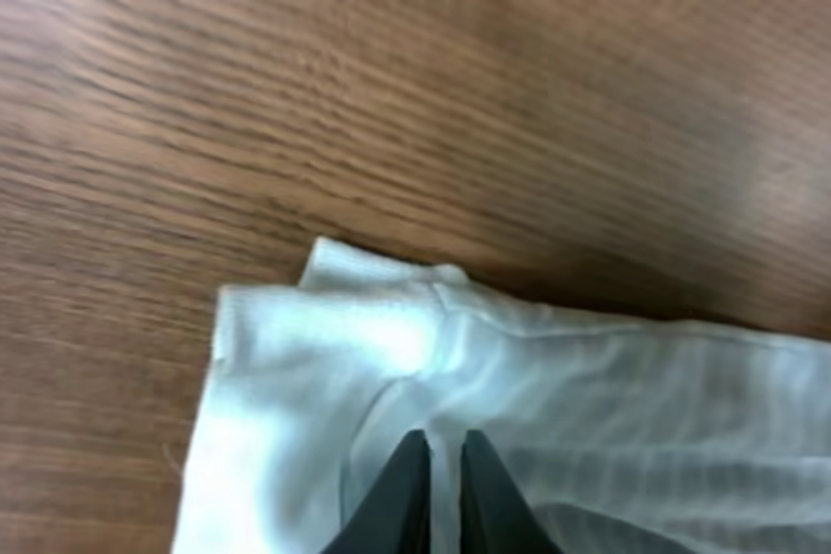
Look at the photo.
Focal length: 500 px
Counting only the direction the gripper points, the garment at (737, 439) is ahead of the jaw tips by 37 mm.
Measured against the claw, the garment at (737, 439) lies right.
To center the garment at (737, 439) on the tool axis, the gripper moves 83 mm to the right and 32 mm down.
